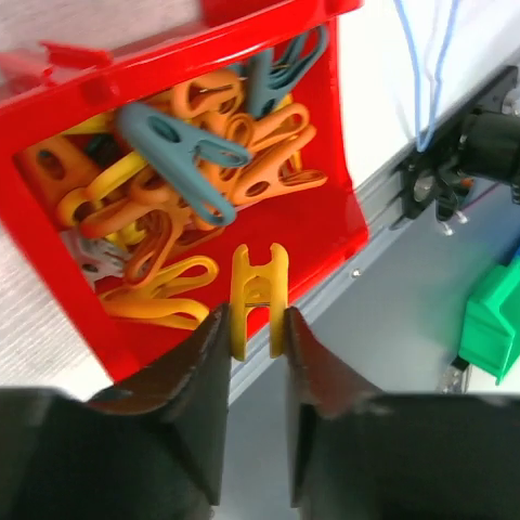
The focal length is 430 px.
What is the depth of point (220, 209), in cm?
16.1
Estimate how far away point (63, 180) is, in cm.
14.5
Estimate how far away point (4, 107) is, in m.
0.094
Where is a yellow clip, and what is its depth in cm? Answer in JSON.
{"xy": [258, 286], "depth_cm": 14.1}
